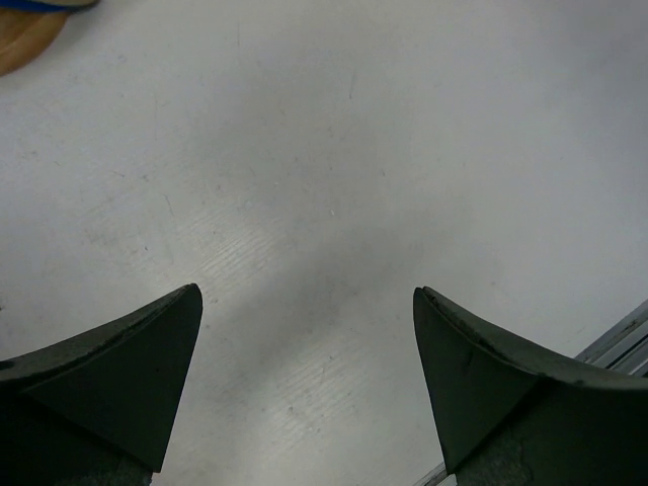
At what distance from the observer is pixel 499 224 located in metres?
0.336

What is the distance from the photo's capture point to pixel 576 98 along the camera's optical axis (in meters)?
0.355

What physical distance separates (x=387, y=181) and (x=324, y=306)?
4.44 inches

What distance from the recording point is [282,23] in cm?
32.3

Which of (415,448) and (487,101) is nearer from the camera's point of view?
(415,448)

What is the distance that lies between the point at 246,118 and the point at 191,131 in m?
0.043

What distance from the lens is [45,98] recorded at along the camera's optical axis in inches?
11.59

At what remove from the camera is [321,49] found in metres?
0.326

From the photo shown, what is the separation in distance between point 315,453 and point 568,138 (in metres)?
0.343

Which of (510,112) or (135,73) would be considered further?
(510,112)

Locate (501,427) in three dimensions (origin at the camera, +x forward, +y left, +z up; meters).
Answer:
(0.077, -0.035, -0.035)

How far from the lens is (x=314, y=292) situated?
31.1 centimetres

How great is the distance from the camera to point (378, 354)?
1.030ft

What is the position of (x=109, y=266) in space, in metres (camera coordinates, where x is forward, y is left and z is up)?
(0.292, 0.157, -0.014)

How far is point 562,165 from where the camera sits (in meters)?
0.348

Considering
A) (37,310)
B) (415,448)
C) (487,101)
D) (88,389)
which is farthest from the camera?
(487,101)

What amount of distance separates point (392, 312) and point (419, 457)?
0.382ft

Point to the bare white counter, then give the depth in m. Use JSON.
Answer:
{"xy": [355, 152], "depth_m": 0.323}
